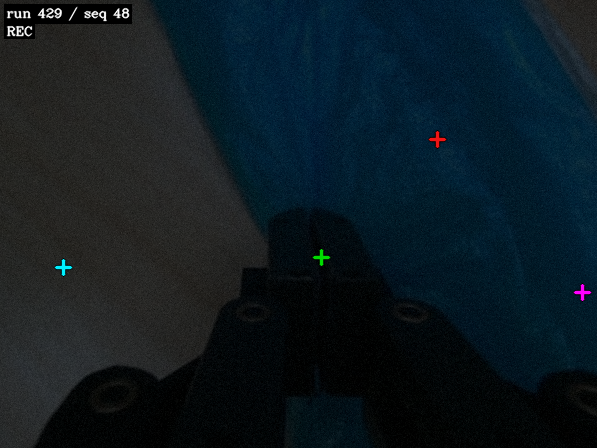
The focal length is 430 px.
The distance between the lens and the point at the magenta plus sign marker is 3.9 in.
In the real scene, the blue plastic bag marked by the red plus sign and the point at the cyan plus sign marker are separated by 4.1 in, point to point.
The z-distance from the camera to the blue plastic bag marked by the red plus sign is 4.3 in.
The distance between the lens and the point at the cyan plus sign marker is 4.3 in.
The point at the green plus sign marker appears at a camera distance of 3.4 in.
